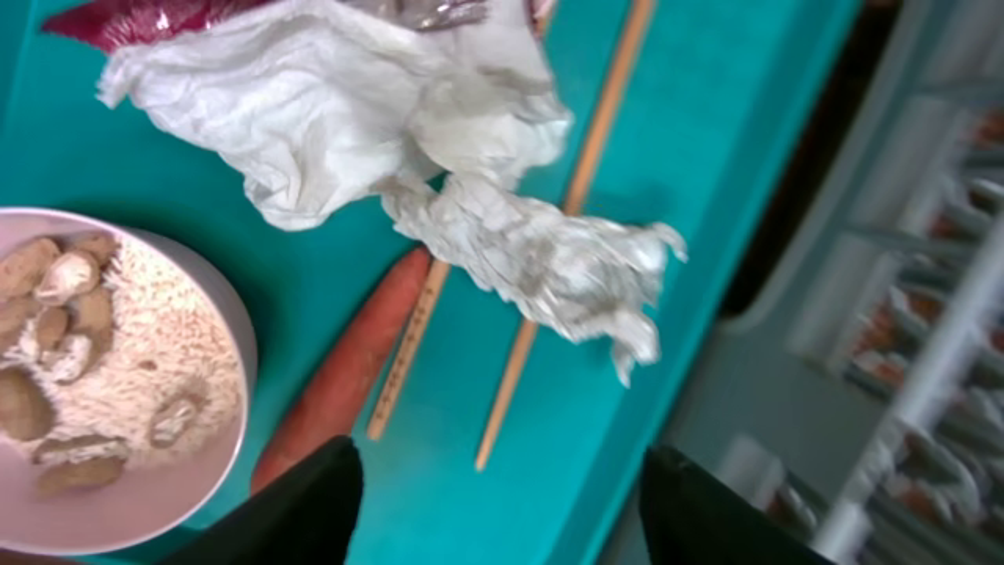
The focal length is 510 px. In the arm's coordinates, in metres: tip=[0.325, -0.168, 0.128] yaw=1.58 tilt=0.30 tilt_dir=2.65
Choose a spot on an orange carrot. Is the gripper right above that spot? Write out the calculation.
Orange carrot: pixel (319, 421)
Going straight down, the gripper lands at: (456, 305)
Gap right in the image ≈ -0.055 m
Gap up in the image ≈ -0.041 m
Image right, in the arm's axes = (cos(yaw), sin(yaw)) = (cos(1.58), sin(1.58)) = (-0.009, 1.000)
Image up, in the arm's axes = (-sin(yaw), cos(yaw)) = (-1.000, -0.009)
Move = gap right × image right + gap up × image up = -0.055 × (-0.009, 1.000) + (-0.041) × (-1.000, -0.009) = (0.041, -0.055) m
Goal = tip + move = (0.325, -0.168) + (0.041, -0.055) = (0.366, -0.223) m
Distance to move = √(0.041² + (-0.055)²) = 0.069 m
Lined up (within 0.02 m)? 0.069 ≥ 0.02, so no
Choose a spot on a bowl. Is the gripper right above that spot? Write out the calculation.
Bowl: pixel (99, 520)
Going straight down, the gripper lands at: (456, 305)
Gap right in the image ≈ -0.132 m
Gap up in the image ≈ -0.070 m
Image right, in the arm's axes = (cos(yaw), sin(yaw)) = (cos(1.58), sin(1.58)) = (-0.009, 1.000)
Image up, in the arm's axes = (-sin(yaw), cos(yaw)) = (-1.000, -0.009)
Move = gap right × image right + gap up × image up = -0.132 × (-0.009, 1.000) + (-0.070) × (-1.000, -0.009) = (0.071, -0.131) m
Goal = tip + move = (0.325, -0.168) + (0.071, -0.131) = (0.396, -0.299) m
Distance to move = √(0.071² + (-0.131)²) = 0.149 m
Lined up (within 0.02 m)? 0.149 ≥ 0.02, so no
